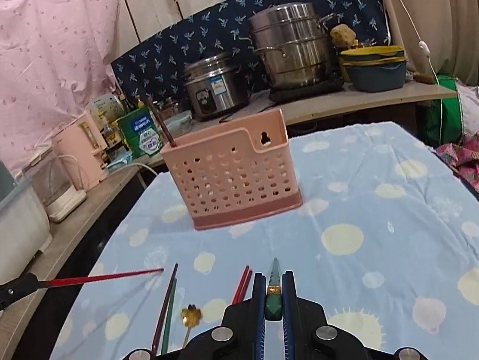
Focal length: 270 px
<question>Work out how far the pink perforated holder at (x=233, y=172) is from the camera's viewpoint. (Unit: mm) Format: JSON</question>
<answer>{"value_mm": 377}</answer>
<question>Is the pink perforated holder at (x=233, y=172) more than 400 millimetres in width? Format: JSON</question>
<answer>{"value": false}</answer>
